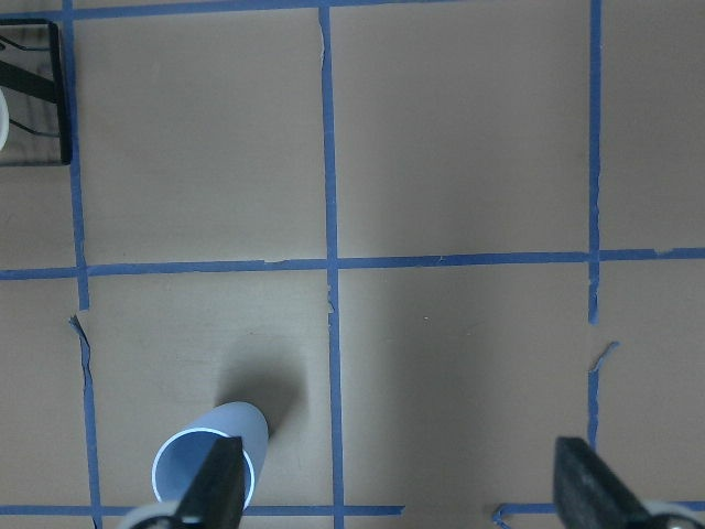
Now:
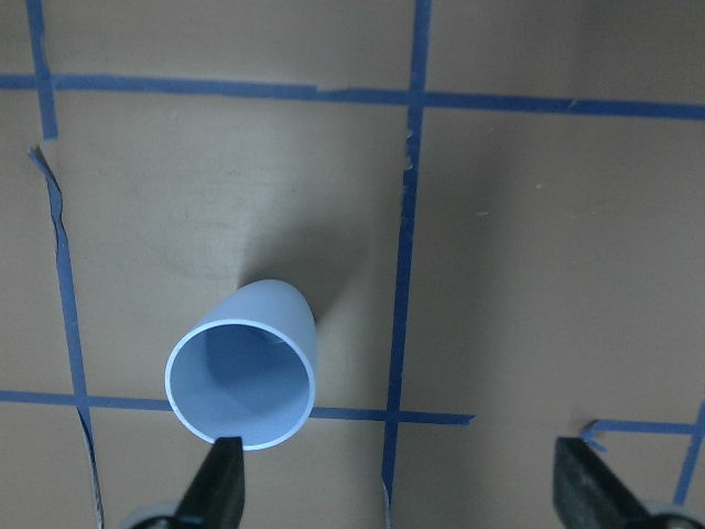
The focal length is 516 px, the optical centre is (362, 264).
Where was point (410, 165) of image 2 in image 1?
[332, 310]
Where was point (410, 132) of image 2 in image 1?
[330, 287]
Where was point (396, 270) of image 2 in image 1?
[331, 388]
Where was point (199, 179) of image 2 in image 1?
[185, 330]
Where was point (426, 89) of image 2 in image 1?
[338, 257]
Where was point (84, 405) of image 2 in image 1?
[98, 514]
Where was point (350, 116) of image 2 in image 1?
[287, 279]
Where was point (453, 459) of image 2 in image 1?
out of view
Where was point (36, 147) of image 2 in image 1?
[74, 316]
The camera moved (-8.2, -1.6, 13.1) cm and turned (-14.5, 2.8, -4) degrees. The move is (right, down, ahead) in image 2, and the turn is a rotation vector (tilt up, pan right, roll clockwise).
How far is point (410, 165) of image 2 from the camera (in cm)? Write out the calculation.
In image 1: (332, 310)
Lens distortion: small
Without the rotation = (332, 310) rotated by (14.5, -2.8, 4) degrees = (307, 175)
Parallax in x = 307 - 410 = -103 px
Pixels from centre = 307 - 362 = -55 px
Depth = (focal length * move right - pixels from centre * move ahead) / parallax = (516 * (-8.2) - (-55) * 13.1) / (-103) = (-4231.2 - (-720.5)) / (-103) = -3510.7 / (-103) = 34.1 cm
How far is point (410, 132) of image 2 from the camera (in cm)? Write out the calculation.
In image 1: (330, 287)
Lens distortion: small
Without the rotation = (330, 287) rotated by (14.5, -2.8, 4) degrees = (307, 151)
Parallax in x = 307 - 410 = -103 px
Pixels from centre = 307 - 362 = -55 px
Depth = (focal length * move right - pixels from centre * move ahead) / parallax = (516 * (-8.2) - (-55) * 13.1) / (-103) = (-4231.2 - (-720.5)) / (-103) = -3510.7 / (-103) = 34.1 cm
